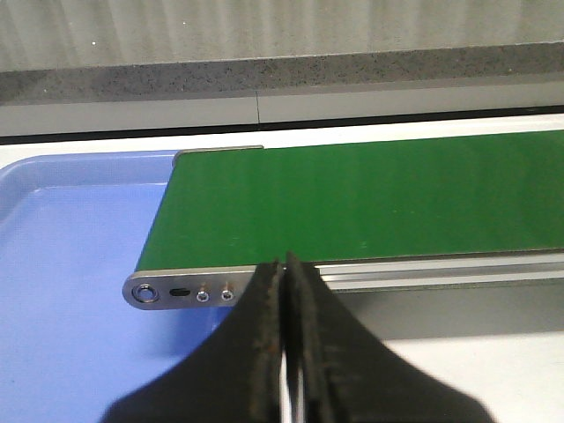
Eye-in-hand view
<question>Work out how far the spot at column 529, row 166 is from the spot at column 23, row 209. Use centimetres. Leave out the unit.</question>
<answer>44</answer>
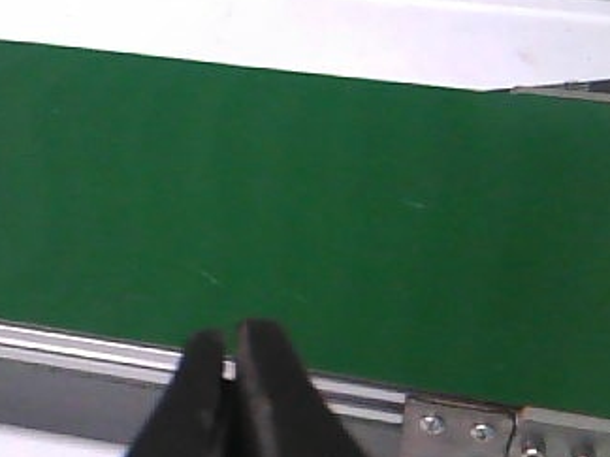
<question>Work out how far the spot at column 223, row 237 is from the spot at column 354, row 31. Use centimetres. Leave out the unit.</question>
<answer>22</answer>
